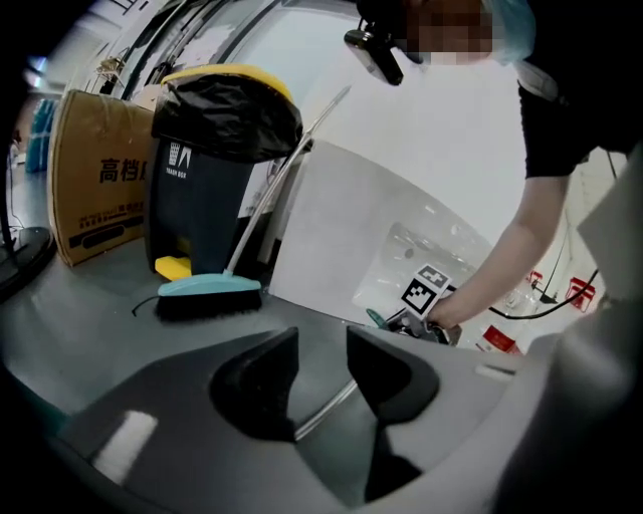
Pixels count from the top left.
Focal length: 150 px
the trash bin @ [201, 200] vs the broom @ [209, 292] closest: the trash bin
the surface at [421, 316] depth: 9.7 inches
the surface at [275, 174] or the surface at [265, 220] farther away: the surface at [265, 220]
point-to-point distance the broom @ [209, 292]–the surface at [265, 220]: 12.1 inches
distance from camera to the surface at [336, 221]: 16.3 inches
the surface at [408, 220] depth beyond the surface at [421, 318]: 6.0 inches
